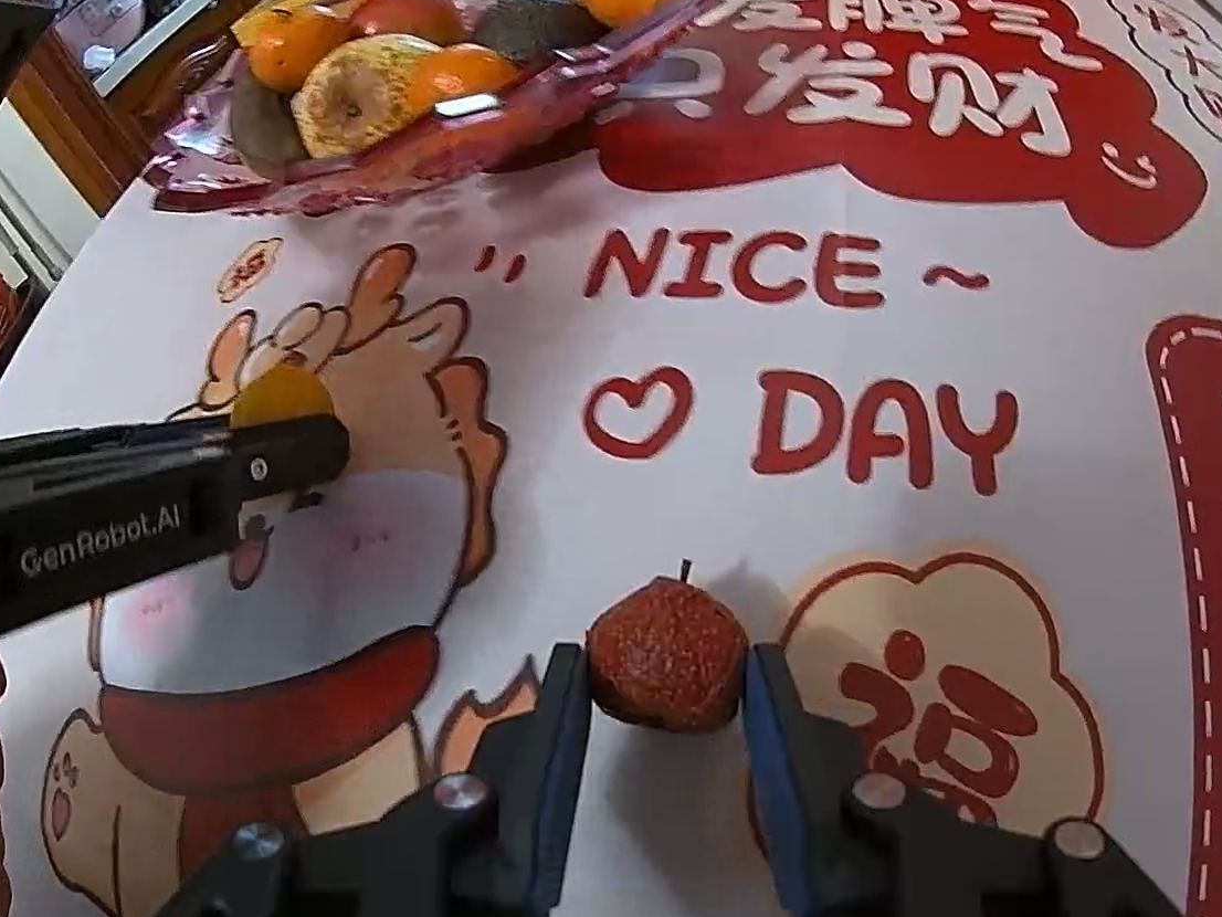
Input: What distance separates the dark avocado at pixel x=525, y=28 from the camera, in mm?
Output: 208 millimetres
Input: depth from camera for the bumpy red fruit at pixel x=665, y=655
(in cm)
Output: 11.2 centimetres
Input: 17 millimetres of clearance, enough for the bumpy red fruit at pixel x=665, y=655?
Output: nope
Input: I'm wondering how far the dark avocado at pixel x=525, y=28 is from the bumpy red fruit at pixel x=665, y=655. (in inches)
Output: 9.0 inches
